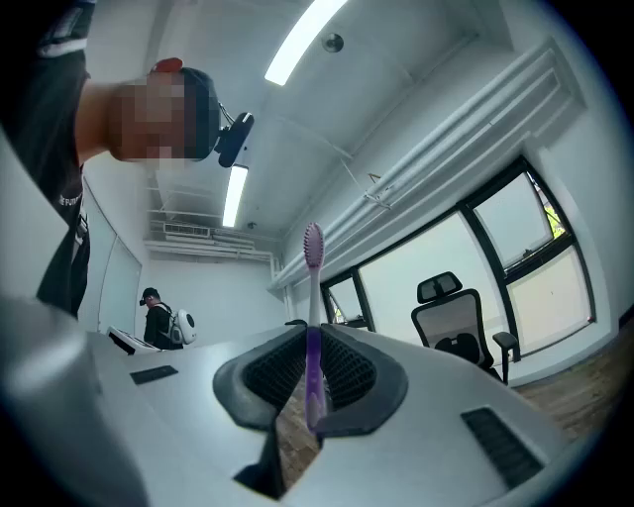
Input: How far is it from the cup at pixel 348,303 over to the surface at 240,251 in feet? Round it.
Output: no cup in view
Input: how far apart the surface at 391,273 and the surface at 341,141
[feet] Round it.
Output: 7
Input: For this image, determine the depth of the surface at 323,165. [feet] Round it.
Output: 8
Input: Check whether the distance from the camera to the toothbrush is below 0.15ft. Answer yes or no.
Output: no
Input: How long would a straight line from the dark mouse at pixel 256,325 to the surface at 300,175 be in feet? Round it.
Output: no dark mouse in this image
